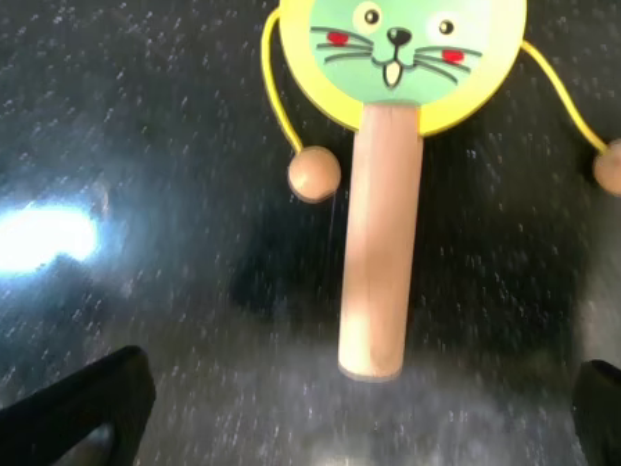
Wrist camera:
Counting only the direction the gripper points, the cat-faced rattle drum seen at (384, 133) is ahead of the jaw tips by 1.4 in.
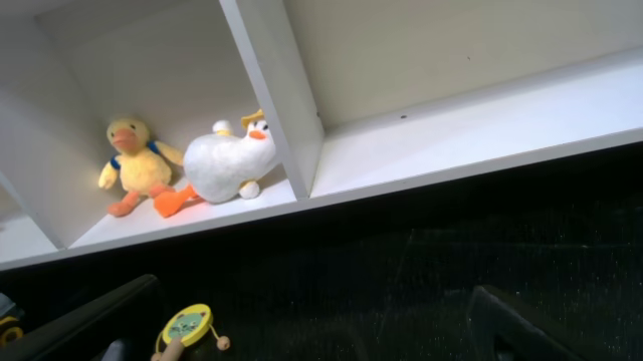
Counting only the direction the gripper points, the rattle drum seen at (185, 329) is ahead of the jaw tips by 4.4 in.
